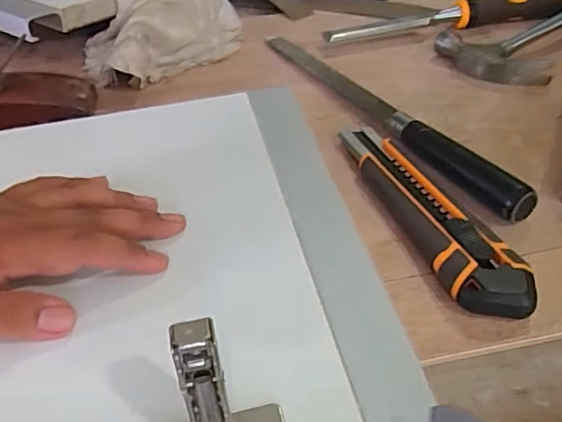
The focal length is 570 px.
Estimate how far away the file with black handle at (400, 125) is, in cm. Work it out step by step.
Edge pixels: (270, 39), (531, 212)
Real size across the line of sight ≈ 25.1 cm
Size in the image = √((531 - 270)² + (212 - 39)²) = 313 px
Distance = focal length × real size / size in the image = 570 × 25.1 / 313 = 45.7 cm
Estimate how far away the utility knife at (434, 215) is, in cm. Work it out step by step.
Edge pixels: (339, 134), (533, 312)
Real size across the line of sight ≈ 17.0 cm
Size in the image = √((533 - 339)² + (312 - 134)²) = 263 px
Distance = focal length × real size / size in the image = 570 × 17.0 / 263 = 36.8 cm
